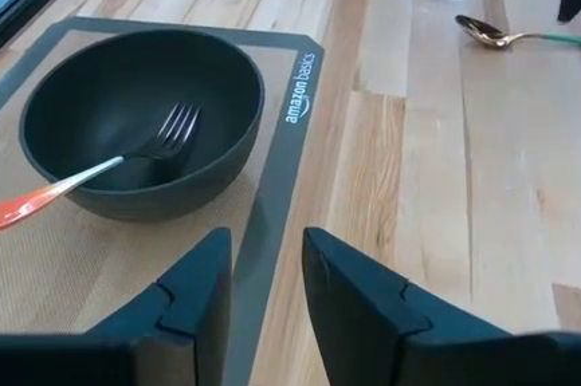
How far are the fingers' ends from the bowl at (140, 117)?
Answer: 24.2 cm
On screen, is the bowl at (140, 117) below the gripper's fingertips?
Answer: no
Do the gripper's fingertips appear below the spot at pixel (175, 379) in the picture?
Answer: no
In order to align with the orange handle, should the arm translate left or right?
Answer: left
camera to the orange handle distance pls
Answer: 19.2 cm
